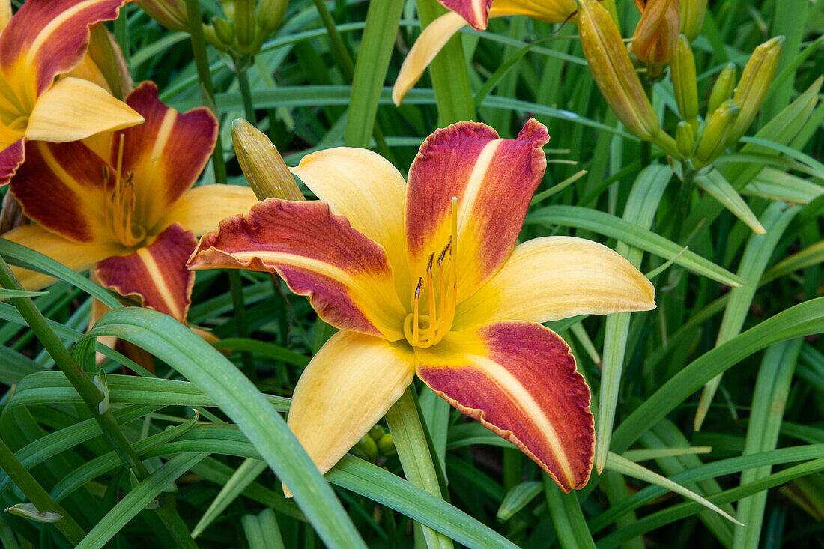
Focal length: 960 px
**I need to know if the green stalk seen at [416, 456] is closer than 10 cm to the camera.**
no

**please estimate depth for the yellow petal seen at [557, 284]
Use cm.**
27.9 cm

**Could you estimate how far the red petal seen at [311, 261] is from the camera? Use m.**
0.263 m

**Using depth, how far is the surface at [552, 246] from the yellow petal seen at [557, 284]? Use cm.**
1.5 cm

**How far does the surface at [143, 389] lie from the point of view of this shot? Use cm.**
27.1 cm

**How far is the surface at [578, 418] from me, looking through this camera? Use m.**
0.255 m

